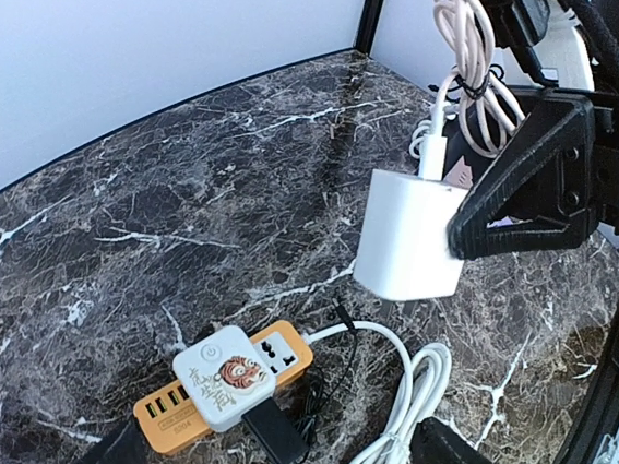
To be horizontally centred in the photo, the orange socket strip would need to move right.
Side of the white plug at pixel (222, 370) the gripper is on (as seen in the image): right
